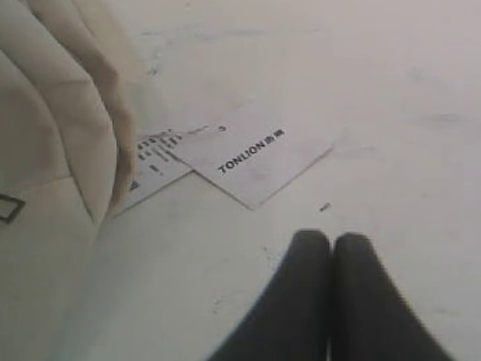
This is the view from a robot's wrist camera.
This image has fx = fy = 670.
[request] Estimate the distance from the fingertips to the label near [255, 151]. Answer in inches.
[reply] 10.6in
